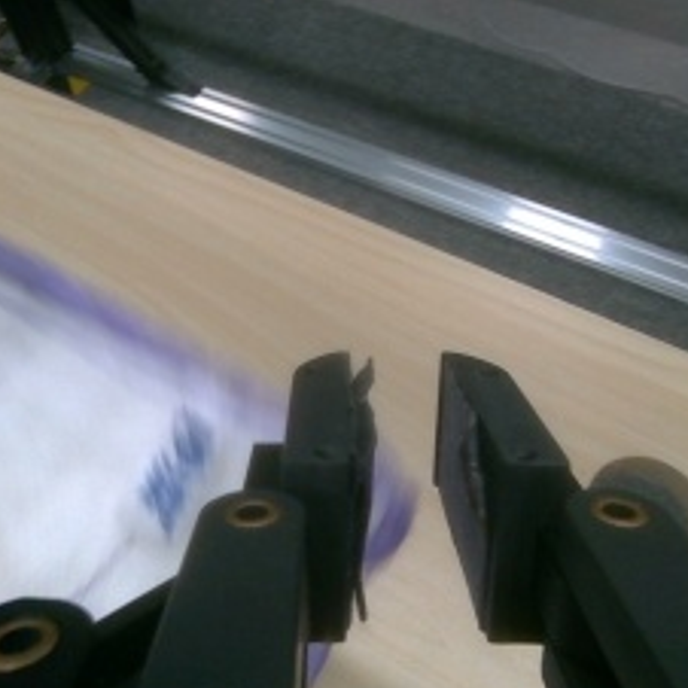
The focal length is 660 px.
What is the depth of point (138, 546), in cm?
27.5
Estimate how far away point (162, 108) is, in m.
1.31
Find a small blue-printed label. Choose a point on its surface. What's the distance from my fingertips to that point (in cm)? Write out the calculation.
Where the fingertips would meet: pixel (385, 400), depth: about 11.2 cm
Small blue-printed label: pixel (184, 458), depth: about 29.3 cm
Ahead = object depth - fingertip depth = 29.3 - 11.2 = 18.1 cm
Right of the fingertips: about -7.5 cm
Down from the fingertips: about 3.6 cm
Straight-line distance = sqrt(ahead^2 + right^2 + down^2) = sqrt(18.1^2 + (-7.5)^2 + 3.6^2) = 19.9 cm
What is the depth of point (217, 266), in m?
0.34
